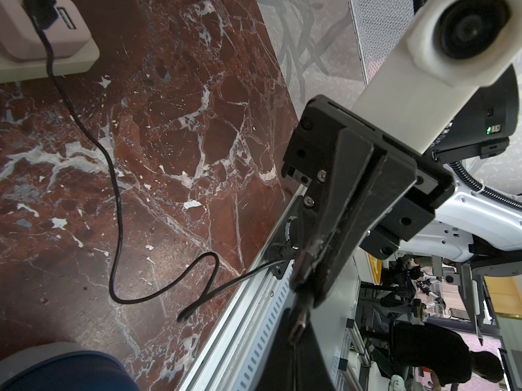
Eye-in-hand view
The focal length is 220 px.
(1) Relative to where the hand is now, is the pink adapter located at (60, 40) left or right?
Options: left | right
Solution: left
(2) i need the depth for the pink adapter located at (60, 40)
Options: 15 cm | 7 cm
Solution: 15 cm
(3) how much up/down does the arm need to go, in the gripper frame, to face the pink adapter located at (60, 40) straight on
Options: down: 11 cm | up: 11 cm
Solution: up: 11 cm
